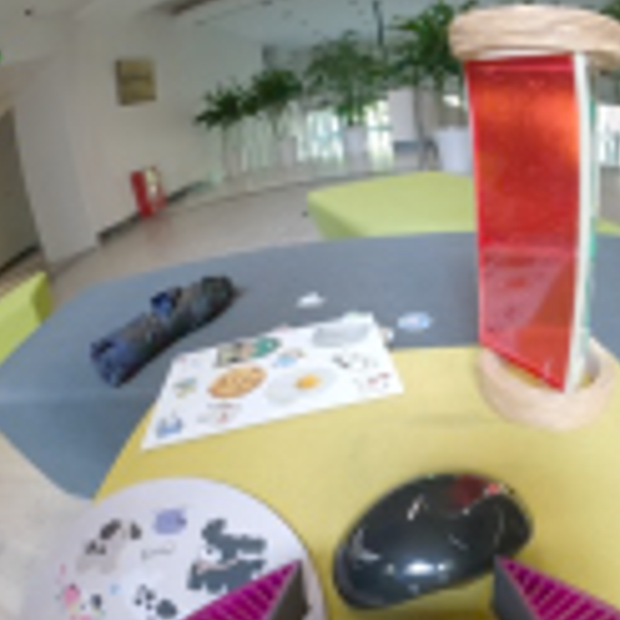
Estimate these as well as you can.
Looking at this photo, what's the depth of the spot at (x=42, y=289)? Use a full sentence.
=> The distance from the camera to the spot at (x=42, y=289) is 160.4 centimeters.
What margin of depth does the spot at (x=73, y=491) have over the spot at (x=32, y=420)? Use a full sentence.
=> Relative to the camera, the spot at (x=73, y=491) is deeper than the spot at (x=32, y=420) by 21.4 centimeters.
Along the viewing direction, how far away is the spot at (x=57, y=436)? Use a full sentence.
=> The camera sees the spot at (x=57, y=436) at a depth of 67.4 centimeters.
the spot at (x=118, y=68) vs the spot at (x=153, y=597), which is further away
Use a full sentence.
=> In this photo, of the spot at (x=118, y=68) and the spot at (x=153, y=597), the more distant one is the spot at (x=118, y=68).
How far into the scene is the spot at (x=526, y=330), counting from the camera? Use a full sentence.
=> As far as I can tell, the spot at (x=526, y=330) is 25.9 centimeters from the camera.
